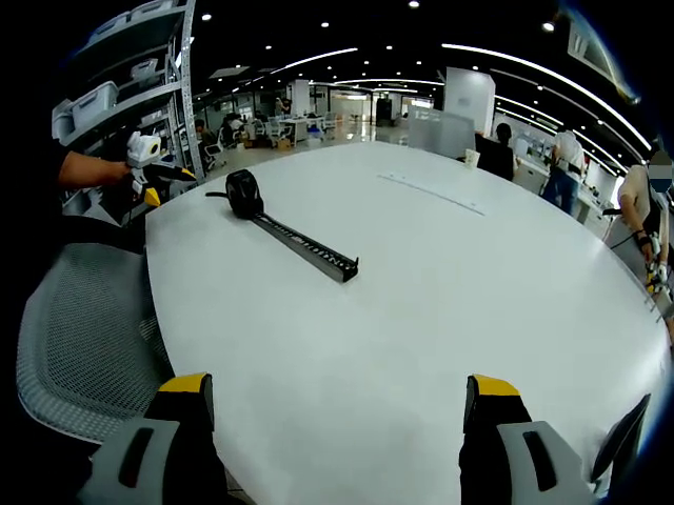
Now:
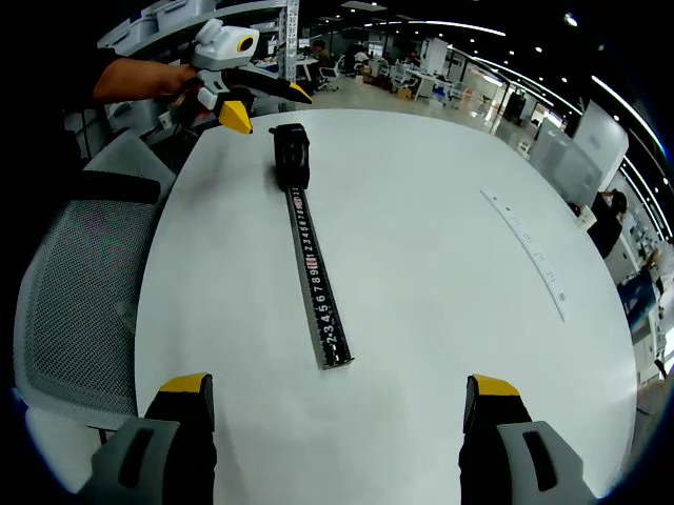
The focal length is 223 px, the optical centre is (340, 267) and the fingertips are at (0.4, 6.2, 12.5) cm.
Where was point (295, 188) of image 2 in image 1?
[257, 213]
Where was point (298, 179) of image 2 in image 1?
[255, 208]
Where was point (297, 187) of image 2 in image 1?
[258, 212]
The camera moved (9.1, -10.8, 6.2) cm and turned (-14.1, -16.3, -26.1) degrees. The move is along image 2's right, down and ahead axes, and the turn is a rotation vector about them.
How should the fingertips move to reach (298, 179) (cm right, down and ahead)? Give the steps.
In image 1: (255, 208)
Lens distortion: small
With the camera's turn undone = (255, 208) rotated by (14.1, 16.3, 26.1) degrees = (364, 130)
Shift in x = 364 − 298 = 66 px
Pixels from centre = 364 − 340 = 24 px
Depth = (focal length × move right − pixels from centre × move ahead) ÷ shift = (223 × 9.1 − 24 × 6.2) ÷ 66 = (2029.3 − 148.8) ÷ 66 = 1880.5 ÷ 66 = 28.5 cm
Right of the camera ≈ -5.8 cm
Down from the camera ≈ -12.1 cm
From the fingertips = (right, down, depth) − fingertips = (-5.8, -12.1, 28.5) − (0.4, 6.2, 12.5) = (-6.2, -18.3, 16.0) cm
If I closed now, would that point be between the fingertips? no
